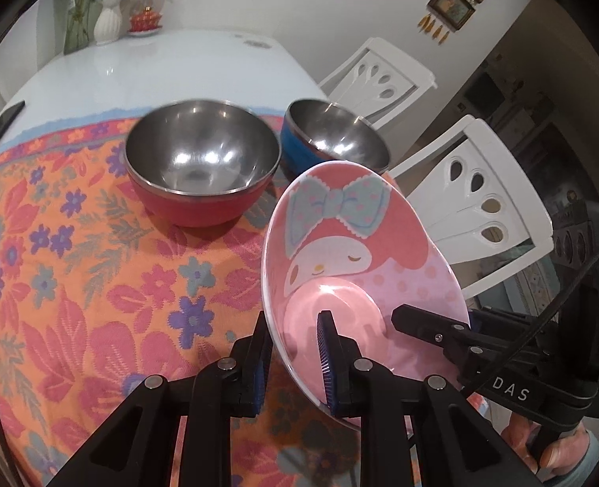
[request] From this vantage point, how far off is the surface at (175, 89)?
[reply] Somewhere near 11.3 inches.
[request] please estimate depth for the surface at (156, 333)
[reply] That's 5.3 inches.
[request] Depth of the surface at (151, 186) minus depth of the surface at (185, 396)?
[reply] 2.2 inches more distance.
